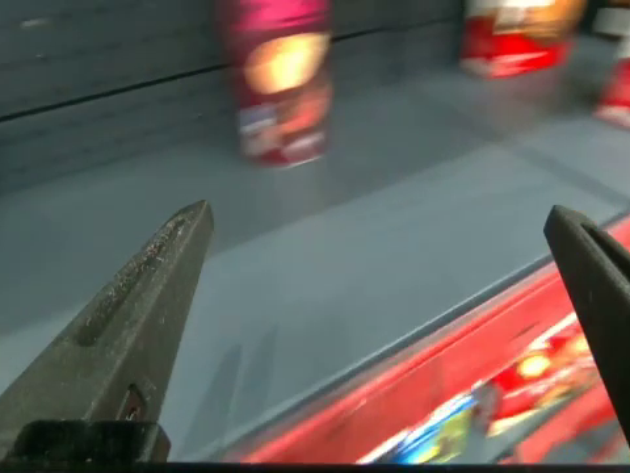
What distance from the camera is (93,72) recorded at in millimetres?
328

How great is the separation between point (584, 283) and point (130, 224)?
266 millimetres

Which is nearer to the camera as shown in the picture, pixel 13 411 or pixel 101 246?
pixel 13 411

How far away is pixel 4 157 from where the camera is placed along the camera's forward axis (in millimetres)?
332

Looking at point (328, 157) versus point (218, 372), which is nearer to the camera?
point (218, 372)

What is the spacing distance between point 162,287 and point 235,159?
25.7 cm

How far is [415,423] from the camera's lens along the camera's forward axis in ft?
0.691

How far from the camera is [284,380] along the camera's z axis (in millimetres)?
196

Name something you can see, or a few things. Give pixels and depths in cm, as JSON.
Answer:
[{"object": "can", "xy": [277, 79], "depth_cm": 30.6}]

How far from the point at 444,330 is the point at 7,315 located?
229mm

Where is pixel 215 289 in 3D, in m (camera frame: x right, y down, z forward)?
(-0.054, 0.029, 0.241)

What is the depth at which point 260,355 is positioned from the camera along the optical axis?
0.207 meters

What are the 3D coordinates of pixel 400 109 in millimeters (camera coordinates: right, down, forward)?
(78, -115, 392)

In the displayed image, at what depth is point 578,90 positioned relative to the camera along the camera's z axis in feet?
1.338

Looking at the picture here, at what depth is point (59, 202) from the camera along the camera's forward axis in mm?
314

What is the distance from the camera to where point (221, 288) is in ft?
0.793

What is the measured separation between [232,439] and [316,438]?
3.4 cm
